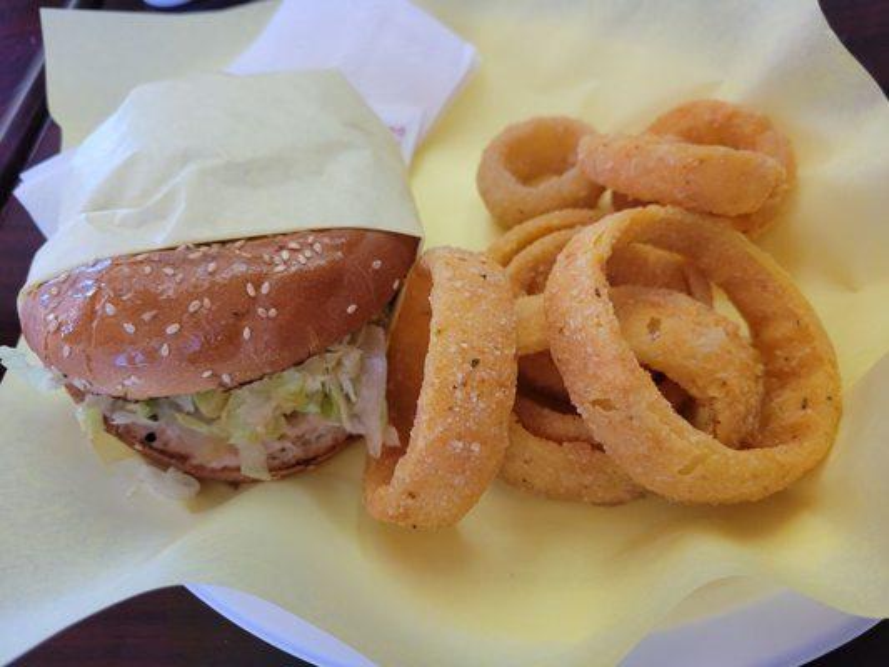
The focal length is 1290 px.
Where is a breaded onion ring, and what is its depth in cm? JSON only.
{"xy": [646, 407], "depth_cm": 33.8}
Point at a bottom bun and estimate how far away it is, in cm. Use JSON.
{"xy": [229, 471], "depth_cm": 38.2}
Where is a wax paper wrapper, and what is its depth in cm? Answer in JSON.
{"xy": [229, 167], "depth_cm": 37.4}
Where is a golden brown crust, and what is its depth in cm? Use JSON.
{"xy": [212, 310], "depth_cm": 35.2}
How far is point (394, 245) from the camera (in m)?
0.378
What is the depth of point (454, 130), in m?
0.497
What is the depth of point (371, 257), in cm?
37.1
